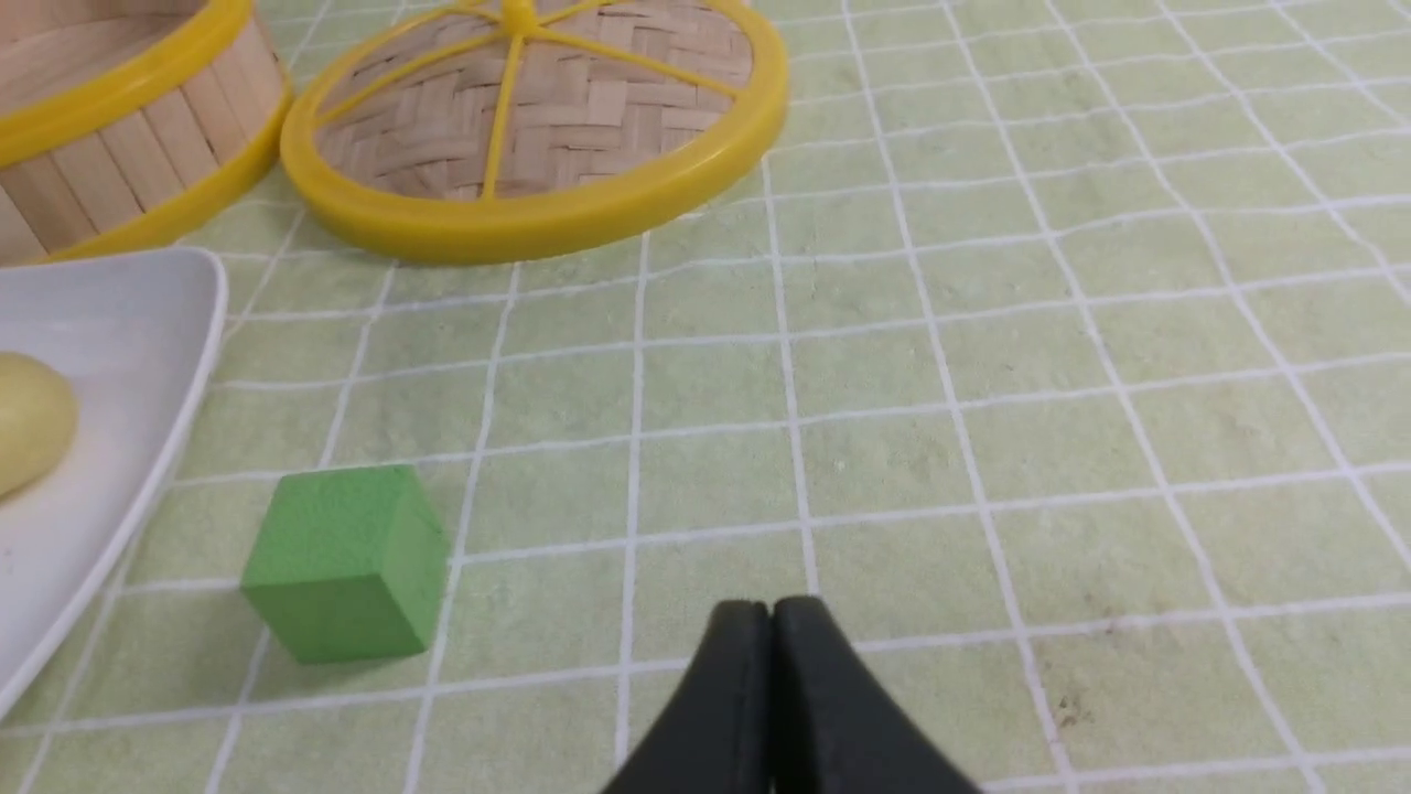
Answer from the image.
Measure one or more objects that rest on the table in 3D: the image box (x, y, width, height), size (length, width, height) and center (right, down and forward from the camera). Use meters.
- green block: [241, 465, 209, 199], [0.036, 0.035, 0.035], [-0.088, 0.045, 0.259] m

